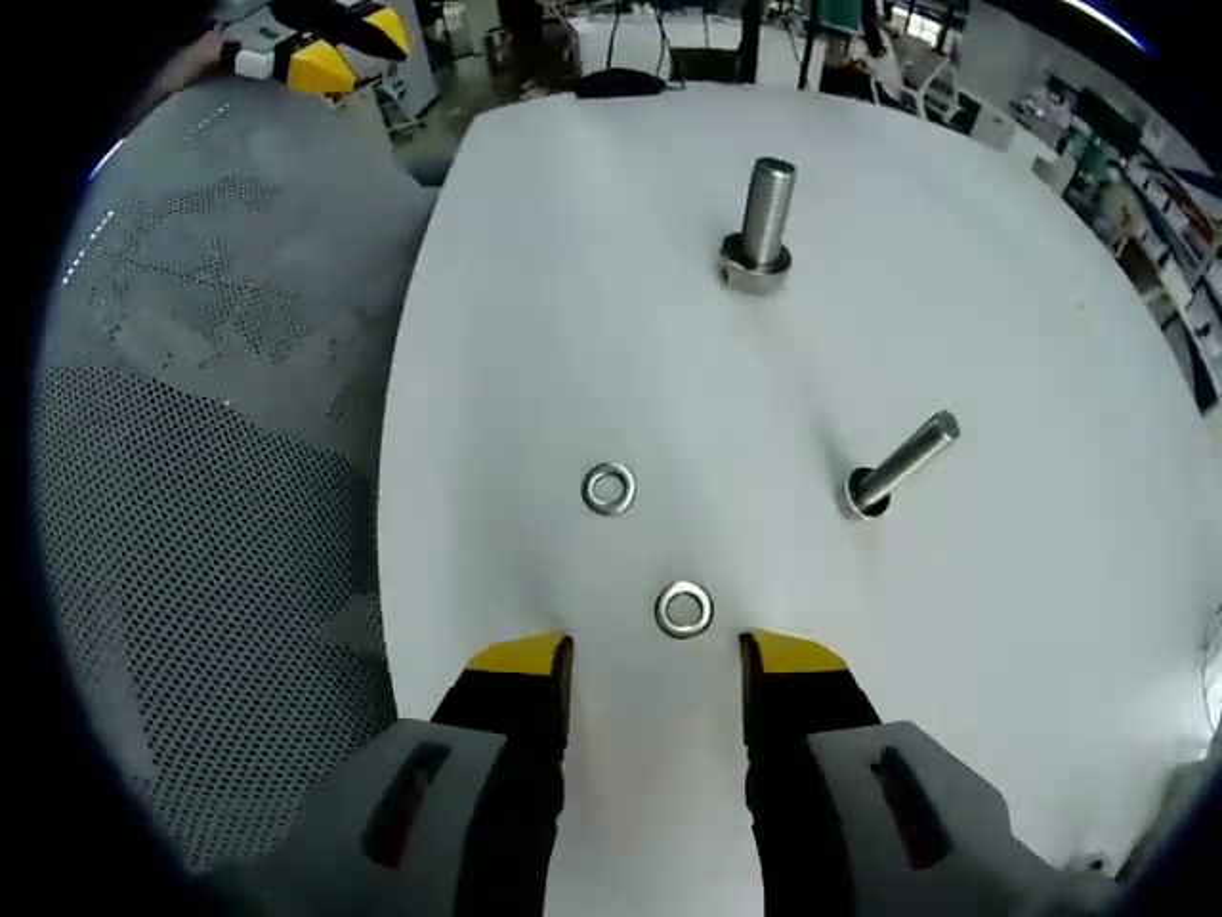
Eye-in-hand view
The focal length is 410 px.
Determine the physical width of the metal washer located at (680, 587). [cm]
Best guess: 1.9cm.
